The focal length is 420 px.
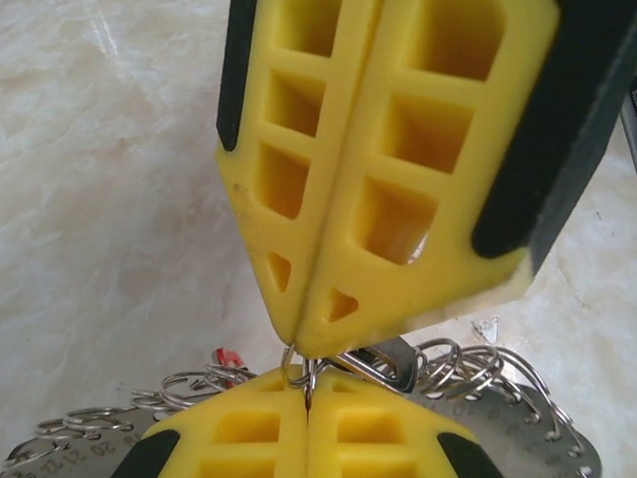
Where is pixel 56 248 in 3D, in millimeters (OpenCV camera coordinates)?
(-157, 6, 241)

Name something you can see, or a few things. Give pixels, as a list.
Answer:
- keyring (470, 365)

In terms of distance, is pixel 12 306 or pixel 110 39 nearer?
pixel 12 306

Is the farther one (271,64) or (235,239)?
(235,239)

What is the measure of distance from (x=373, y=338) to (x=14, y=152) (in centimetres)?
32.6

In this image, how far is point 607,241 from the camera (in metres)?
0.260

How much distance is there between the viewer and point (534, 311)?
0.230 metres

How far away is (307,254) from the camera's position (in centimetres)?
6.4

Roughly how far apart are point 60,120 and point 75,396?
21.5 cm

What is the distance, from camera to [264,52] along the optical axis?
65 millimetres

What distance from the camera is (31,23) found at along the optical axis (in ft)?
1.255

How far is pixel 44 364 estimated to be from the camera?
7.98 inches

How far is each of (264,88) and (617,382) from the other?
23.4 cm

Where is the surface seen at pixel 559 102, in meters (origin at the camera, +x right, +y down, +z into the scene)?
(0.025, -0.014, 0.043)

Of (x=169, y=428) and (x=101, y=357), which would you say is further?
(x=101, y=357)

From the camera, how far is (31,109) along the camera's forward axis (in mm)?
312

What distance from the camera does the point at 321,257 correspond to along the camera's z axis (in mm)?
62

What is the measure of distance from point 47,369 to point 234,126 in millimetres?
196
